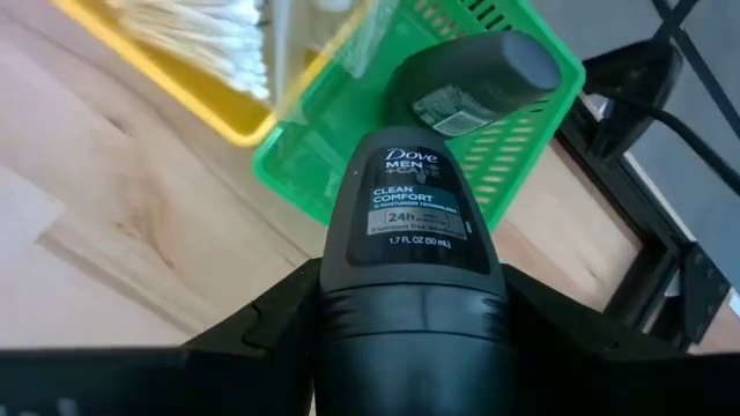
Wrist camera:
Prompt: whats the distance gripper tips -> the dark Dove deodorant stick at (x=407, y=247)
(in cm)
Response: 2.9

